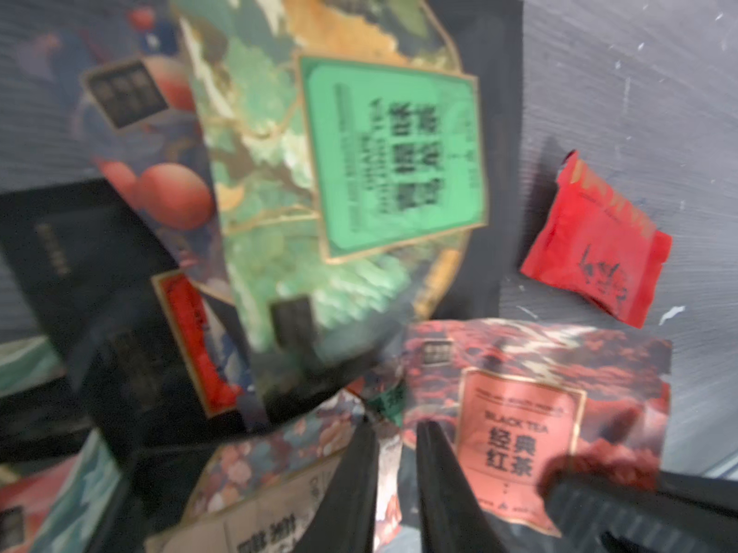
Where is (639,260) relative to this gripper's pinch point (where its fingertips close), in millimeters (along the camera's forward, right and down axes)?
(63, 142, -56)

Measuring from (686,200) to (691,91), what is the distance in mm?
63

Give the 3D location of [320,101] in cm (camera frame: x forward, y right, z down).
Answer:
(6.2, -0.9, -3.3)

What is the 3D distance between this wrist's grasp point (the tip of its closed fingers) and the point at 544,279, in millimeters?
94

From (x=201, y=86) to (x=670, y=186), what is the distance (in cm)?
25.4

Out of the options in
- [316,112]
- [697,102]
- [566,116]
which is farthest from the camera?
[697,102]

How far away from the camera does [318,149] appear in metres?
0.063

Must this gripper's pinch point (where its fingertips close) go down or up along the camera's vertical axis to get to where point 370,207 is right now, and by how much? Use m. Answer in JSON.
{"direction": "up", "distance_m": 0.063}

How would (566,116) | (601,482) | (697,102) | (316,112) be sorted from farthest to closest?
1. (697,102)
2. (566,116)
3. (601,482)
4. (316,112)

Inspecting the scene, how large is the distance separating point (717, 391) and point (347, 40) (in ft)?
1.371

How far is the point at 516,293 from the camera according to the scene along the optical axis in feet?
0.468

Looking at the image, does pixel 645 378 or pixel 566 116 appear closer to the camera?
pixel 645 378

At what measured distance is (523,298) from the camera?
145 mm

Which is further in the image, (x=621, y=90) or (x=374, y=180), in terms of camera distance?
(x=621, y=90)

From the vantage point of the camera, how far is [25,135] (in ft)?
0.240

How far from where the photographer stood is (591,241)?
0.139 metres

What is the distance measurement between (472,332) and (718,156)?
0.261 metres

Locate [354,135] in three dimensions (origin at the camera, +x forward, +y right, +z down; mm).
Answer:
(65, -3, -28)

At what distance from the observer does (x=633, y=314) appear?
167 millimetres

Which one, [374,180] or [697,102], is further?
[697,102]

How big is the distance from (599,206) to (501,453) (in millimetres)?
114

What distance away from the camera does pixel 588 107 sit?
141 mm

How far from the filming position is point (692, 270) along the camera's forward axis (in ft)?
0.693

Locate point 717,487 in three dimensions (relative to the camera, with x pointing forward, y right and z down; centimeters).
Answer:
(7.9, 9.4, 5.4)

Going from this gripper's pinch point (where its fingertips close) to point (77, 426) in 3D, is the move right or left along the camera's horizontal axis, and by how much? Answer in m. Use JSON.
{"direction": "left", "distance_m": 0.077}

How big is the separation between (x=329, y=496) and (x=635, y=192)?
21.0 centimetres

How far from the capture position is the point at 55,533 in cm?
7.4
